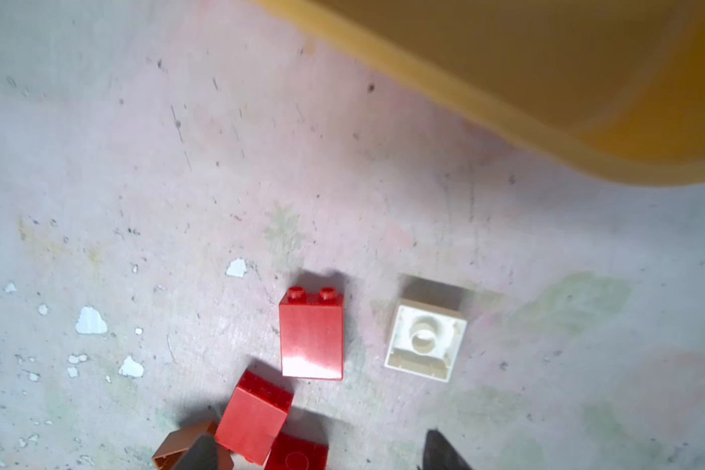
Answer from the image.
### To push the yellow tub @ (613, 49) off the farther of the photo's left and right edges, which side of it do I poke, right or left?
right

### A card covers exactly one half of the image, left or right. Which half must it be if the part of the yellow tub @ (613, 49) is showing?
left

